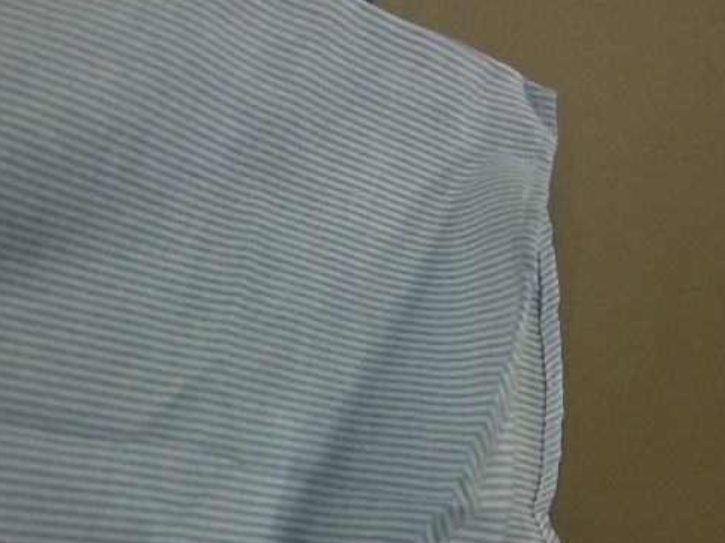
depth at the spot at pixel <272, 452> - 0.183 meters
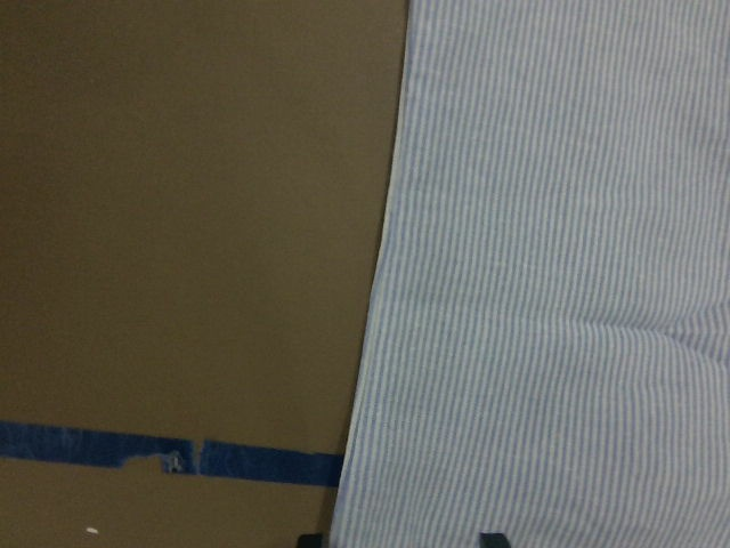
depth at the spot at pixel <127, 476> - 0.150 meters
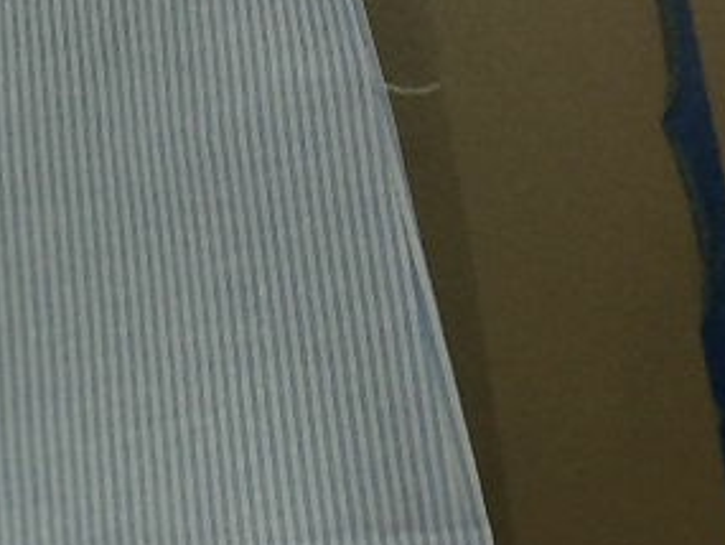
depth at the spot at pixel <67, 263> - 0.229 meters
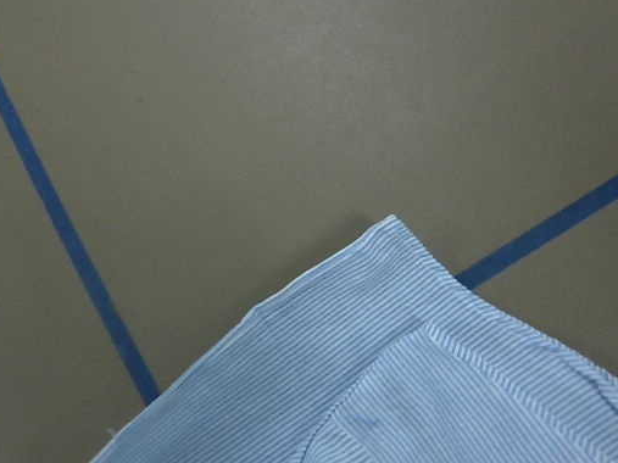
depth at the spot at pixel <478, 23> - 0.312 meters
